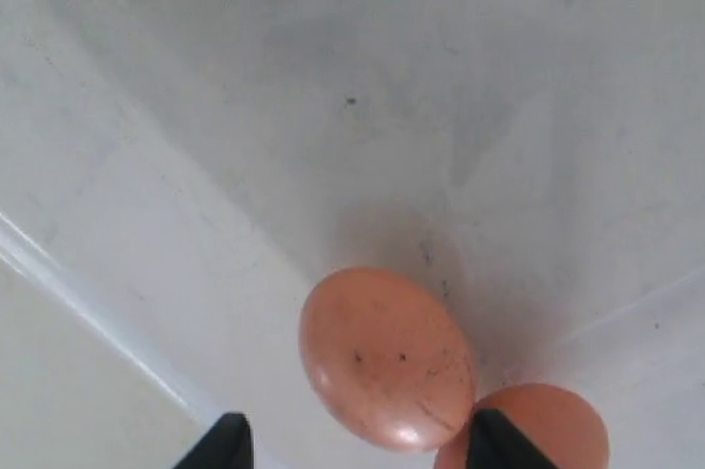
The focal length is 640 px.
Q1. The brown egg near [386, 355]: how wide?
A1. 3.9 cm

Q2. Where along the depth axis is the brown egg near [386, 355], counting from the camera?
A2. 15.5 cm

